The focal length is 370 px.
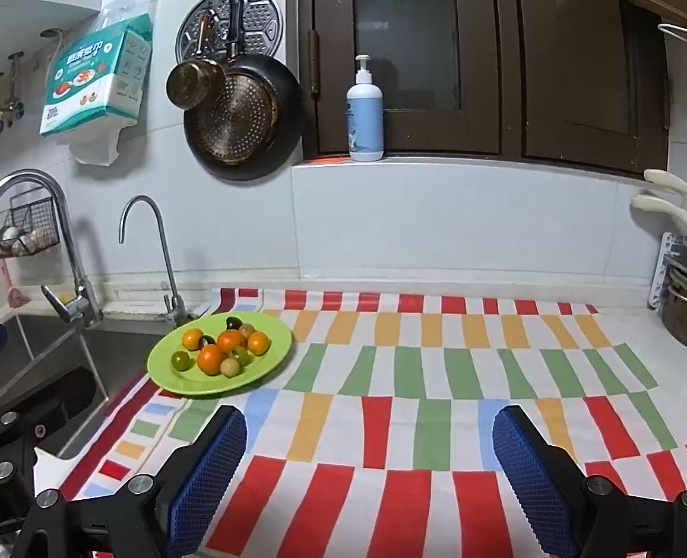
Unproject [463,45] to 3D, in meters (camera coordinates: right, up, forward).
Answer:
(0.206, 0.430, 0.541)

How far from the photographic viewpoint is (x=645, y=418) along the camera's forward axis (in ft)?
0.999

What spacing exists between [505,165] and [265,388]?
1.705ft

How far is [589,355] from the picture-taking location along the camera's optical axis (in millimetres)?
447

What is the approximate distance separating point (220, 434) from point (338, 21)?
701 mm

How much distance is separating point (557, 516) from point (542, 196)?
611 mm

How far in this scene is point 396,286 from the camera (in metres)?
0.645

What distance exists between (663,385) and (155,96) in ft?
3.239

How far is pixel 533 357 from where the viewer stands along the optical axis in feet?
1.517

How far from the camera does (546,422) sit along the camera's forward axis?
0.340 m

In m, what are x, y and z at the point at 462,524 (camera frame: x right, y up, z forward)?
(0.097, -0.203, 0.242)

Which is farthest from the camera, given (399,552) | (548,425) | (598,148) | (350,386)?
(598,148)

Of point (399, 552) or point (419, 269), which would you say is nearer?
point (399, 552)

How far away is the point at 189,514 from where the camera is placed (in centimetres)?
6.7

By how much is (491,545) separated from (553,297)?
502 mm

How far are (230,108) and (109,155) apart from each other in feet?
0.942

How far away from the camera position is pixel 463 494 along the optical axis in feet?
0.894

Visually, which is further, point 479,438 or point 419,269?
point 419,269

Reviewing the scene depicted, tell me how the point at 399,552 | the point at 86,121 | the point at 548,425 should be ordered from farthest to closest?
the point at 86,121 → the point at 548,425 → the point at 399,552

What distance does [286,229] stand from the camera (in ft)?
2.148

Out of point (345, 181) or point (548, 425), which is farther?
point (345, 181)

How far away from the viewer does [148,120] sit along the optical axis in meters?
0.609

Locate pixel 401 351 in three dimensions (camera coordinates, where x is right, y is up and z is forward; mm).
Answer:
(81, -103, 506)
